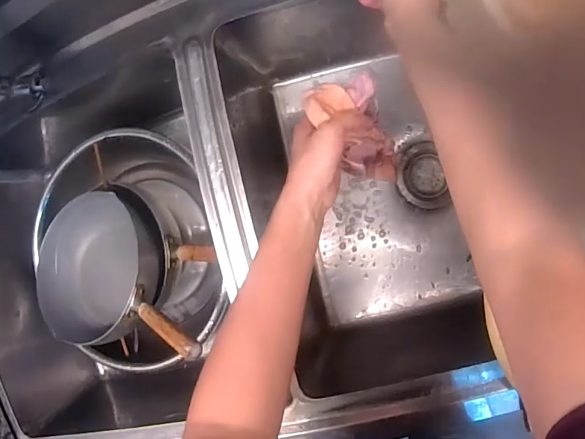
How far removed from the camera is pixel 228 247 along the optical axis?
0.503 m

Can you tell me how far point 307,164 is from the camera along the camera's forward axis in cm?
40.4

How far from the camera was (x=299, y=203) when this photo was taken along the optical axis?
1.321ft

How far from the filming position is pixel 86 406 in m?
0.776

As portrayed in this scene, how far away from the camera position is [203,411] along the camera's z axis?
33.0cm

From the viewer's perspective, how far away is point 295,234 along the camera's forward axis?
39.6 centimetres

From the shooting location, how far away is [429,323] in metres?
0.733

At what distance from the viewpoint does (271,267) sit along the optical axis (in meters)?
0.385

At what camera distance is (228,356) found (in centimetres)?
35.3
